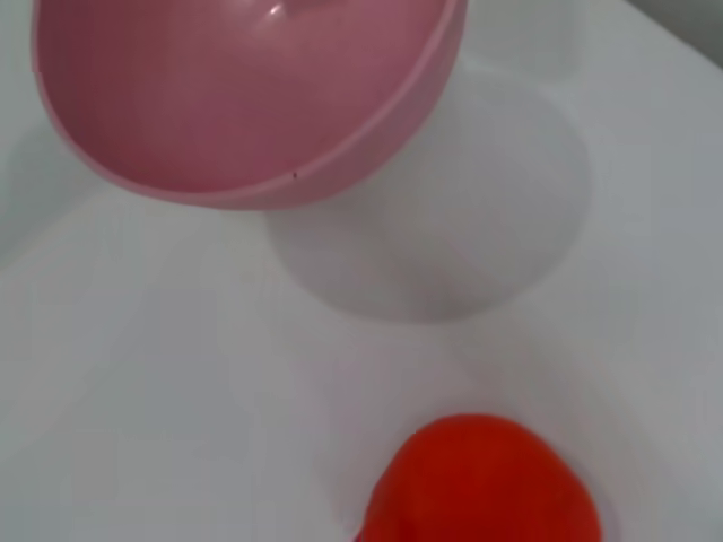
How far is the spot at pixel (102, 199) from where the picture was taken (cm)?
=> Roughly 33.3 centimetres from the viewpoint.
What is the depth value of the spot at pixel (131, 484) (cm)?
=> Estimated at 26.7 centimetres.
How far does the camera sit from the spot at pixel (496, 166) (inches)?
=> It's roughly 12.6 inches from the lens.
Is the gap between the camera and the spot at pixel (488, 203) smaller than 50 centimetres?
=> Yep
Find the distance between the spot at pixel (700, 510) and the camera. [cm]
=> Close to 24.3 centimetres.
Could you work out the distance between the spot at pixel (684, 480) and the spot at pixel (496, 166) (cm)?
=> Roughly 15.3 centimetres in a straight line.
